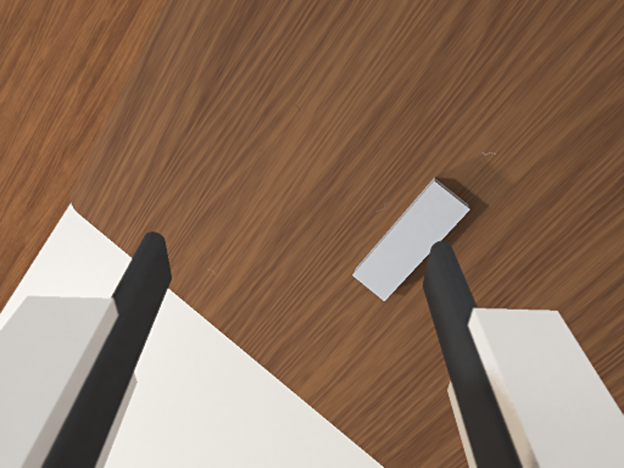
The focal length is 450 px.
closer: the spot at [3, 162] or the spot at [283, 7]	spot at [283, 7]
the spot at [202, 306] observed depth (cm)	36
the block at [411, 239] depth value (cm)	28
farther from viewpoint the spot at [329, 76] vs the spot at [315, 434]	spot at [315, 434]
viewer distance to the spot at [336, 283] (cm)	32
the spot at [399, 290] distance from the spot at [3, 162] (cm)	132
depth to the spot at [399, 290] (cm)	31
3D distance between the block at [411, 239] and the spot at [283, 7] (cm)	17
